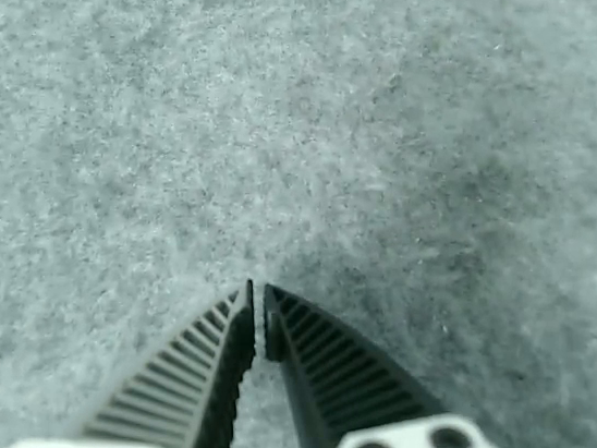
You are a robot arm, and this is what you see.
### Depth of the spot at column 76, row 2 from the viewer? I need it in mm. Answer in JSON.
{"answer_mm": 186}

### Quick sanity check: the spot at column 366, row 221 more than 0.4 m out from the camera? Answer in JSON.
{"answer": false}

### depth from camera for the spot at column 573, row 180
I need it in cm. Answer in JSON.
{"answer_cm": 15.6}

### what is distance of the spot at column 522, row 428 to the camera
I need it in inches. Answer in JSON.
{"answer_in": 5.5}

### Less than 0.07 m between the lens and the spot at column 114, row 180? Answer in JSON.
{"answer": false}

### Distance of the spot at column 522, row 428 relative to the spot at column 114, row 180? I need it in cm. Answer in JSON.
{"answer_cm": 14.8}

